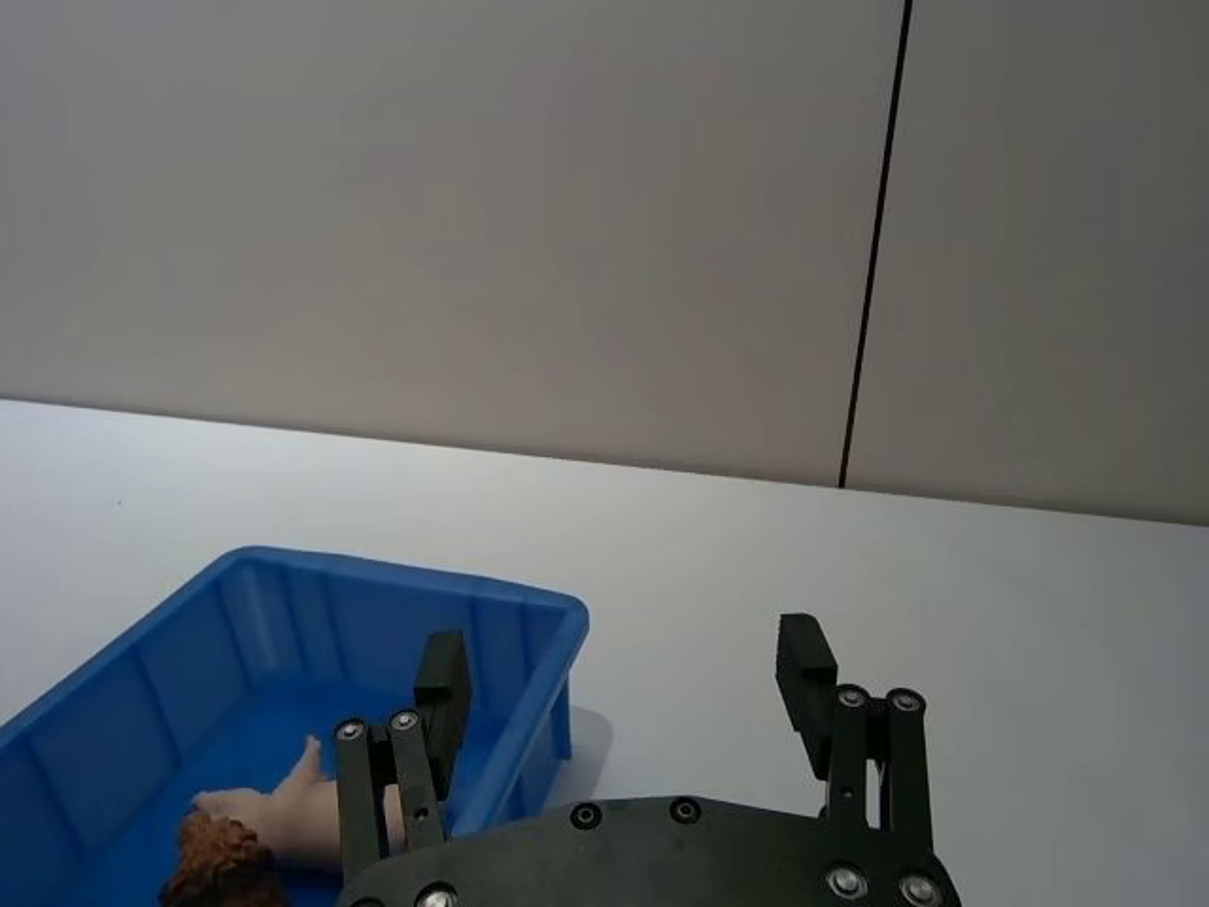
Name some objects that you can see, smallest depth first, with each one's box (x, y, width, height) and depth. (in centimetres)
1. doll with brown hair: [161, 737, 243, 170], 21.2 cm
2. blue plastic bin: [0, 548, 587, 359], 34.0 cm

